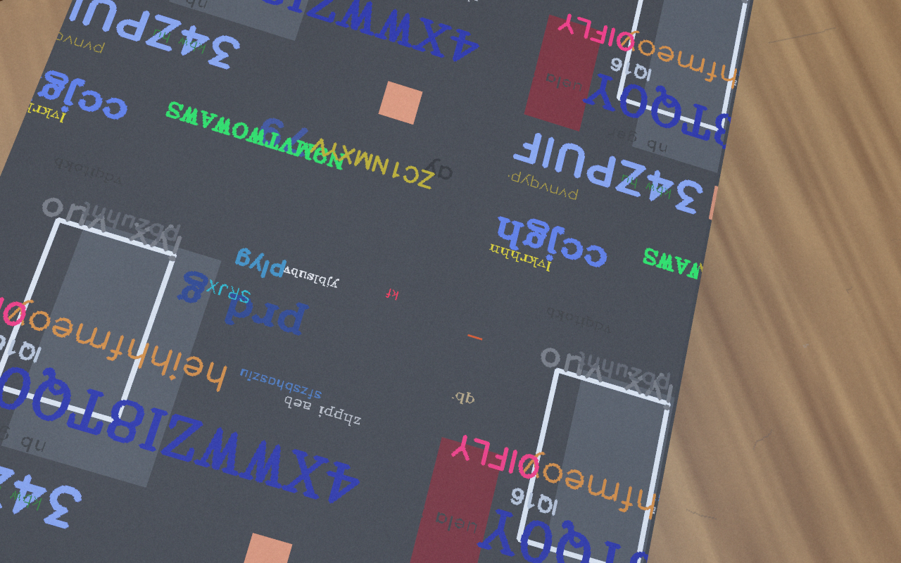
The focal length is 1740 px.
Q1. Estimate the distance between the camera and the spot at (678, 305). In mm, please. Tell me briefly.
A1. 371 mm, roughly.

Q2. From the camera's point of view, which is nearer: the spot at (698, 53) or the spot at (79, 458)? Tell me briefly.
A2. The spot at (79, 458), it seems.

Q3. How far would I have to move to get from the spot at (388, 131) to the spot at (664, 226) in a straight line (mm)? Tell me briefly.
A3. Just about 63 mm.

